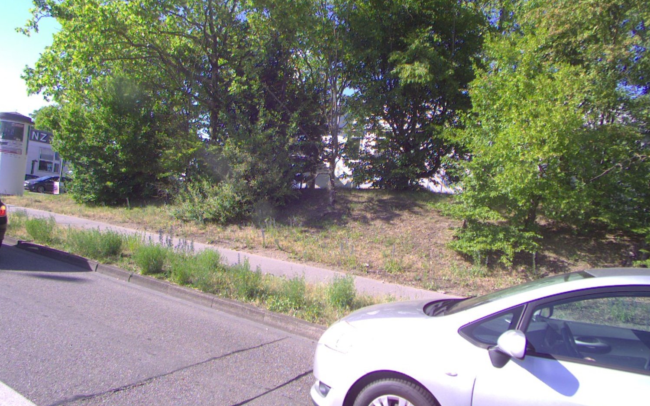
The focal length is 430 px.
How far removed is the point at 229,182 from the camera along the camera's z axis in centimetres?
1418

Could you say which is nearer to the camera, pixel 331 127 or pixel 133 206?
pixel 331 127

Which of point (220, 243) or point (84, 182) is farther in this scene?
point (84, 182)

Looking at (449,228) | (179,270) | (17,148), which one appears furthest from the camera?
(17,148)

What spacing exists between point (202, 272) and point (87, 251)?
9.04 ft

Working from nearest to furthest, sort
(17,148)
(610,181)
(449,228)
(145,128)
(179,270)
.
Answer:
1. (179,270)
2. (610,181)
3. (449,228)
4. (145,128)
5. (17,148)

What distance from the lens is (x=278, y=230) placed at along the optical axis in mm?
13048

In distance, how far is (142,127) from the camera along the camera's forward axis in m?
17.6

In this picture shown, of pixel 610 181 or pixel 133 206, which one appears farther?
pixel 133 206

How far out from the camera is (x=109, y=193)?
17669 millimetres

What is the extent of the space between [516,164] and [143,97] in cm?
1601

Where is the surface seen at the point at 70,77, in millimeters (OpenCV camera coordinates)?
(-7816, -3699, 13051)

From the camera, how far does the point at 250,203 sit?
14.5 metres

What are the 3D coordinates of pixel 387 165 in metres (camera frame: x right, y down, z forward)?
(2.36, -1.35, 16.32)

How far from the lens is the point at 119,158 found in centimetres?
1619

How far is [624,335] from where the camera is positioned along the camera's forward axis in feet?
10.8

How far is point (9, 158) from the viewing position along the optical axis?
68.2 ft

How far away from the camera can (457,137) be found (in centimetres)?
1206

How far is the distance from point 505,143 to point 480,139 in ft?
4.00

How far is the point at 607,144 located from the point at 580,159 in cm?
72

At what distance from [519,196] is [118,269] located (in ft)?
28.6

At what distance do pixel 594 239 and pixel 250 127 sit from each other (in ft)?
37.1

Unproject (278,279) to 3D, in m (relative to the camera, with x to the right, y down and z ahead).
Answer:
(-0.87, 1.36, 7.80)
